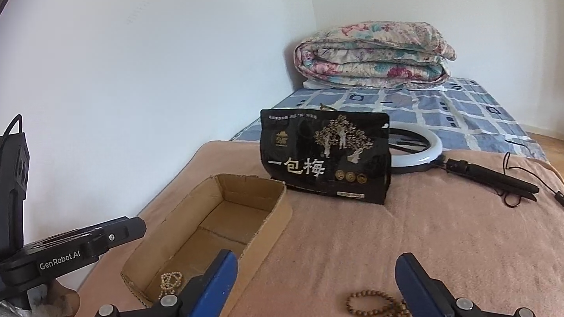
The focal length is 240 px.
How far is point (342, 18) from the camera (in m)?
1.24
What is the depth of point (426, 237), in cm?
32.2
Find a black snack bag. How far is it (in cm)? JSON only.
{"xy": [332, 152], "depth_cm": 39.6}
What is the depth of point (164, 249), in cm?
33.1
